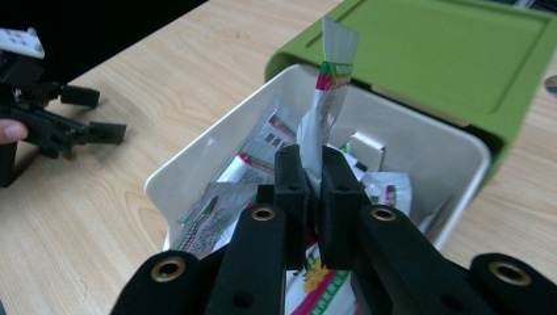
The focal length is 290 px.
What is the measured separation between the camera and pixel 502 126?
0.132 metres

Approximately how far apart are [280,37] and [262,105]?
0.277m

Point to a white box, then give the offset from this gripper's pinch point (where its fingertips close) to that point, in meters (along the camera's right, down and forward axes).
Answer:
(419, 138), offset (0.075, -0.018, 0.056)

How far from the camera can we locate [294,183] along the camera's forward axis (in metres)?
0.081

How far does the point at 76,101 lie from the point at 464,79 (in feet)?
1.366

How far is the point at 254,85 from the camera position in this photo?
37.0 cm

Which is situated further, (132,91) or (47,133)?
(132,91)

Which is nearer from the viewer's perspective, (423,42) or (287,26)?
(423,42)

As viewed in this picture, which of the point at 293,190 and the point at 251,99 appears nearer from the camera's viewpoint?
the point at 293,190

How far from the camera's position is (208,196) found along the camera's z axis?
16.1 cm

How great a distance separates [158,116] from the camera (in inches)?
14.07

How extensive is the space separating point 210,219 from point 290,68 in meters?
0.112

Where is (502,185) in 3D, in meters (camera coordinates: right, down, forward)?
(0.199, 0.025, 0.251)

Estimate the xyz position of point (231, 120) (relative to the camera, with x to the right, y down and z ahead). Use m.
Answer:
(-0.030, -0.024, 0.183)

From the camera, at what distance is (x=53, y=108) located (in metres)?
0.391

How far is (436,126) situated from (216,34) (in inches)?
15.65

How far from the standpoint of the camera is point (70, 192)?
0.991 ft

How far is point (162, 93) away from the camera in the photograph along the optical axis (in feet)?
1.255
